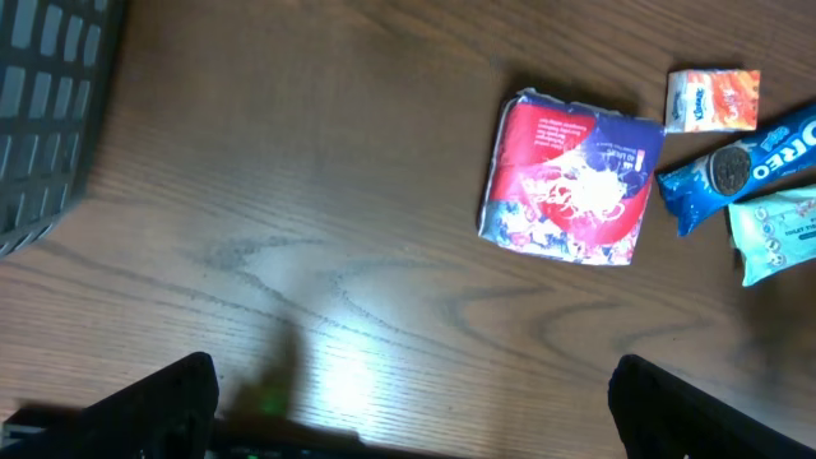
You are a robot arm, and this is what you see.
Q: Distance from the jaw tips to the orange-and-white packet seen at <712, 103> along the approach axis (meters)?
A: 0.298
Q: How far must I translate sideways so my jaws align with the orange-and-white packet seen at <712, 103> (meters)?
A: 0.261 to the right
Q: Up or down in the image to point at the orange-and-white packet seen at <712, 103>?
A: up
